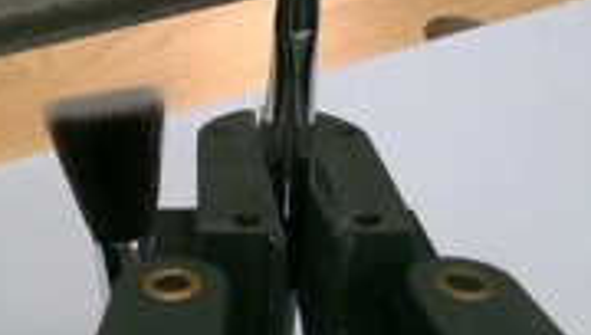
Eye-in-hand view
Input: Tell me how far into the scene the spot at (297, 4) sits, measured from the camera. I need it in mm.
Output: About 91 millimeters
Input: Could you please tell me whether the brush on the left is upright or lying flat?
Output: Upright, bristles up
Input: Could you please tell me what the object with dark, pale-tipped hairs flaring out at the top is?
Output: It is a brush, which looks like a makeup brush.
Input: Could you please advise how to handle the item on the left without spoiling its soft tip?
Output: Grip it by its handle and avoid pressing or bending the bristles.
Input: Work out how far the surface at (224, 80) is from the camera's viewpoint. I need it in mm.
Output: About 383 millimeters
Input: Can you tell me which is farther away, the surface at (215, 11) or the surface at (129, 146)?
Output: The surface at (215, 11)
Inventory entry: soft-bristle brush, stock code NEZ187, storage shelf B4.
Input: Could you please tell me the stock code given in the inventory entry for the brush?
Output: The stock code given for the brush is NEZ187.
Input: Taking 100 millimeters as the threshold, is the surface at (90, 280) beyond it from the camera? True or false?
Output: True
